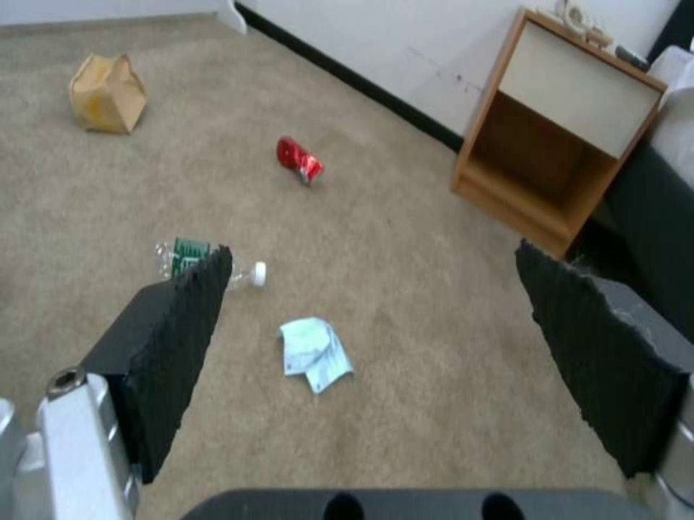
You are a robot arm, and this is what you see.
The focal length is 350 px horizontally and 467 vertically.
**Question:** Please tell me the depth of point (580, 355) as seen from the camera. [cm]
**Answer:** about 9.4 centimeters

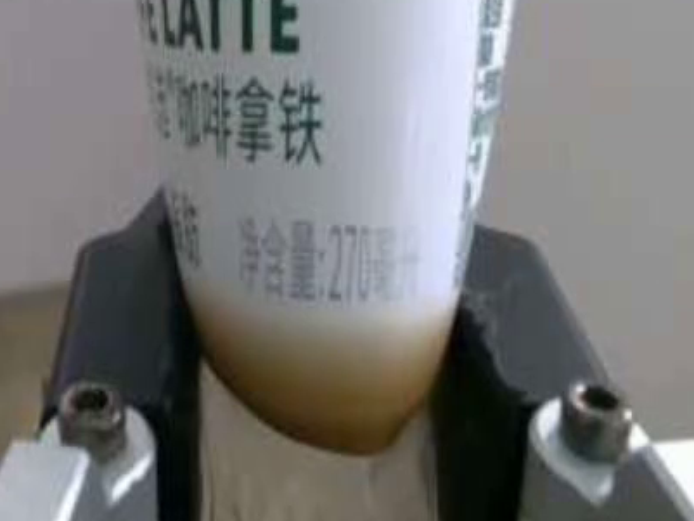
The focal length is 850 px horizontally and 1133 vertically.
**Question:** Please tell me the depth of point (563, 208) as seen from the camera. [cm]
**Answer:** about 153.6 centimeters

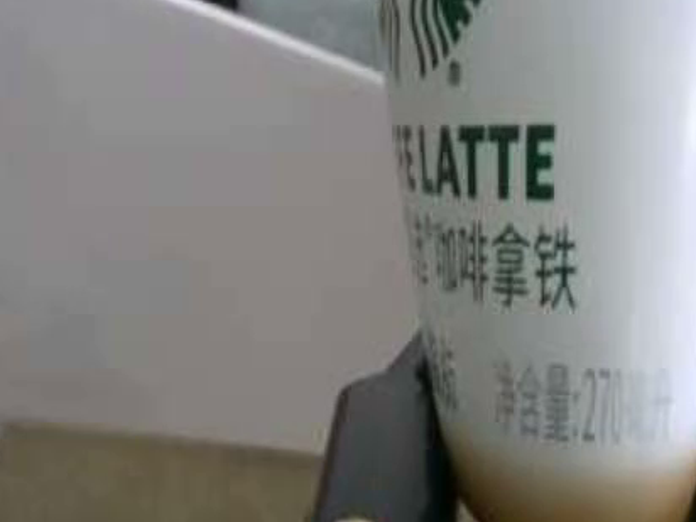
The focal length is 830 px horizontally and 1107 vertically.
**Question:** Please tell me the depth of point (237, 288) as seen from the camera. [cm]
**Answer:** about 97.2 centimeters

